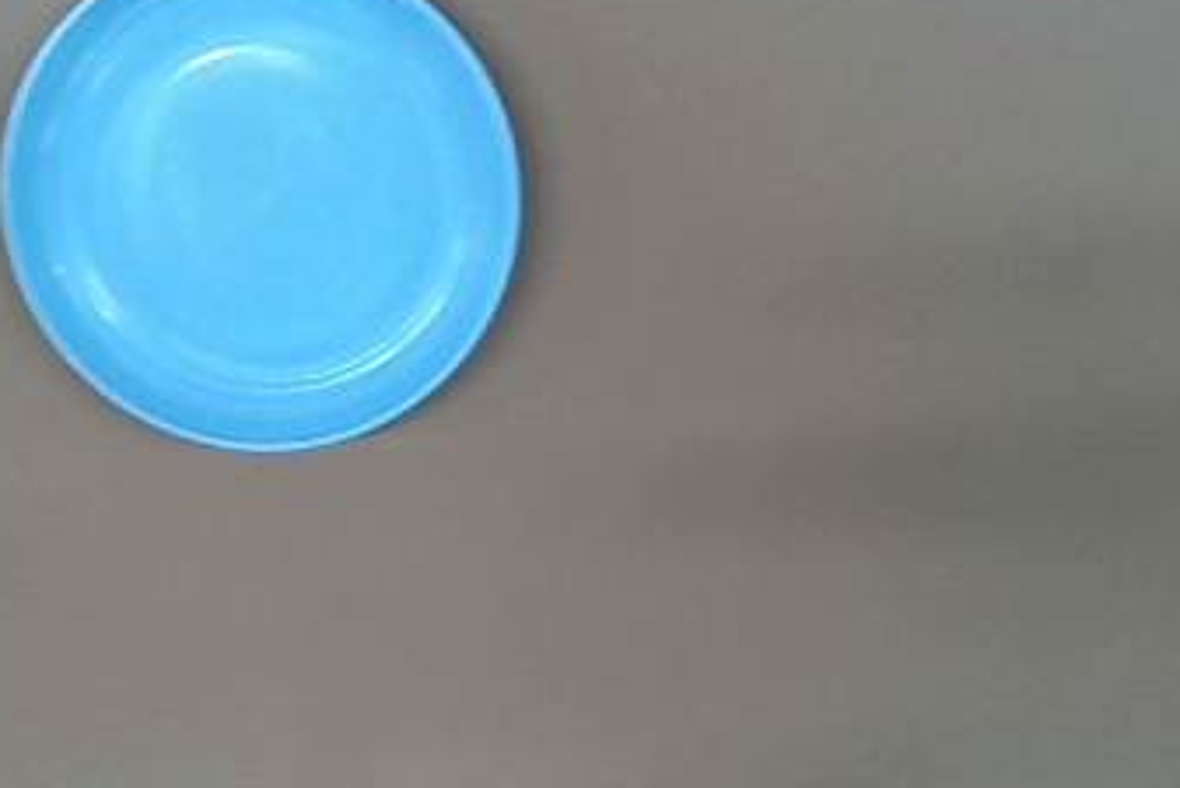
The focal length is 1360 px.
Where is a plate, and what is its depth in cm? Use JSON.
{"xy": [257, 162], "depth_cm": 53.8}
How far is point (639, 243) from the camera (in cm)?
54.3
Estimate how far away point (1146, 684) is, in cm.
58.4
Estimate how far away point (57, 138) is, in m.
0.531
